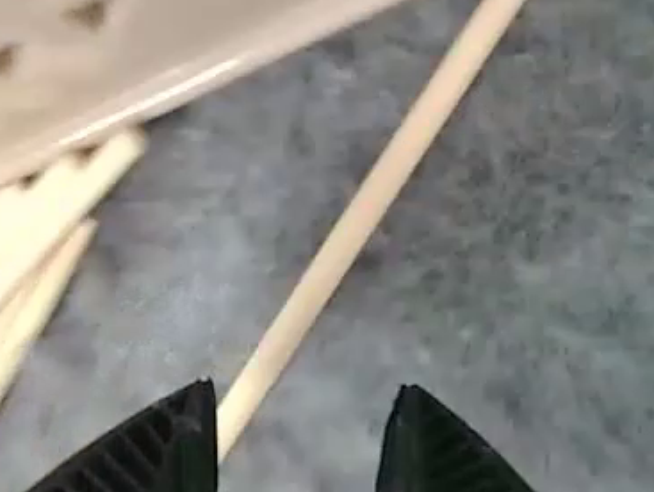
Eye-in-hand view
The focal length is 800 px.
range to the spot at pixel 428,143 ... 0.138 meters
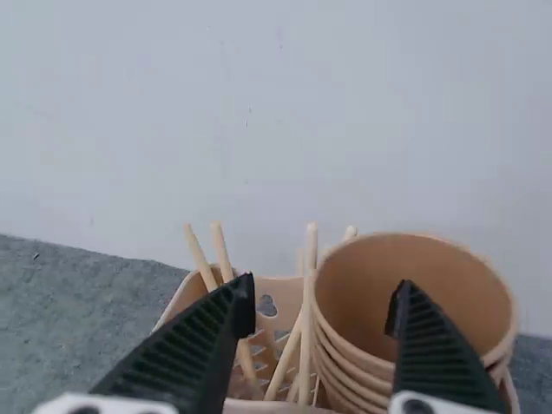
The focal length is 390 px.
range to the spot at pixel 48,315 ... 0.405 meters
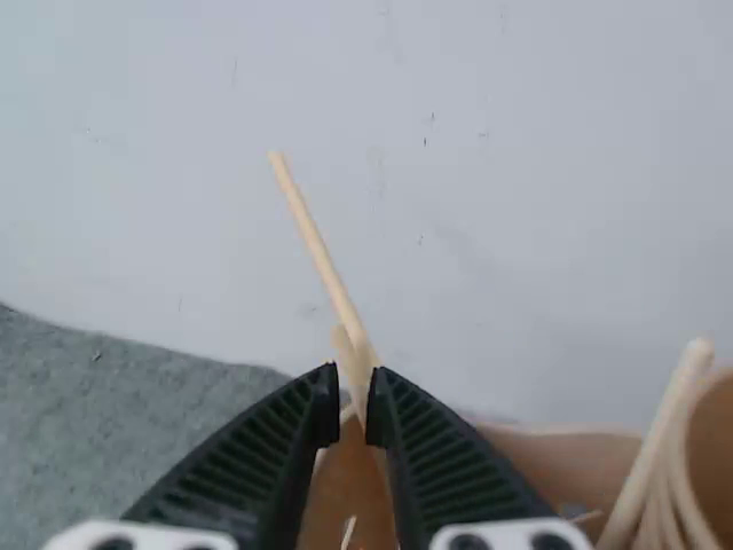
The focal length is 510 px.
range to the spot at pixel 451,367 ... 0.369 meters
